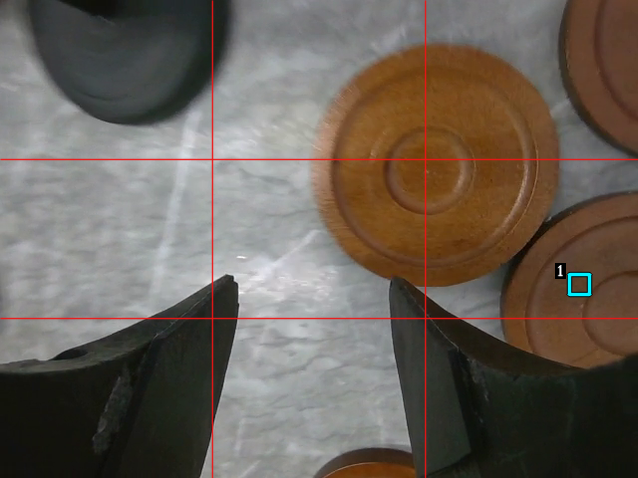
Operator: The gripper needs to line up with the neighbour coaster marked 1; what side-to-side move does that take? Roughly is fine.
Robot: right 12 centimetres
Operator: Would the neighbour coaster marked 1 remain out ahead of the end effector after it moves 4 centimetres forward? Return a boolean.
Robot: false
